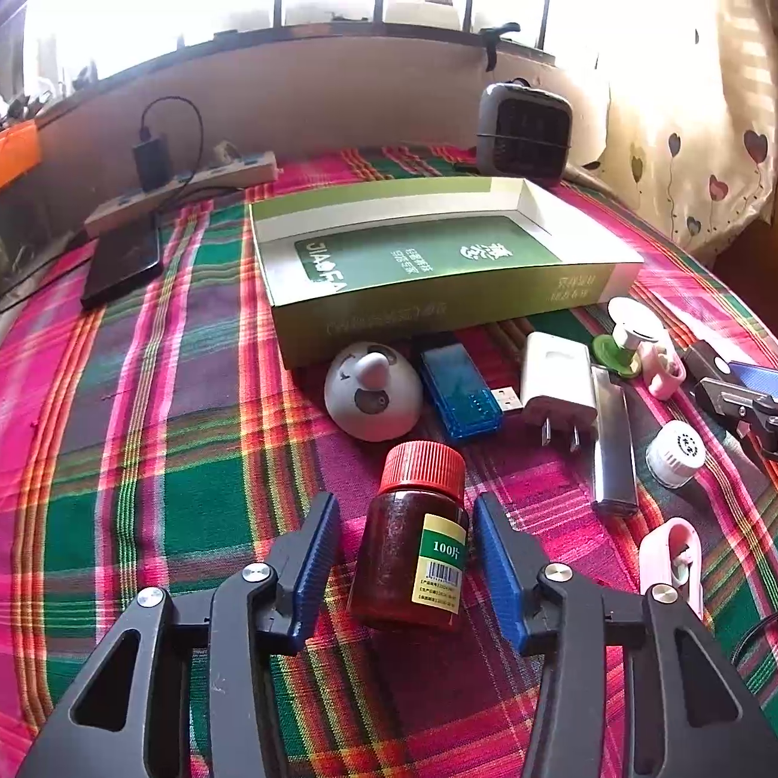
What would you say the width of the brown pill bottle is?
around 2.9 centimetres
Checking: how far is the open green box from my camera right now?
around 22.4 centimetres
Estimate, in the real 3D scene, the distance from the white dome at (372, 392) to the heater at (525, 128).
around 39.1 centimetres
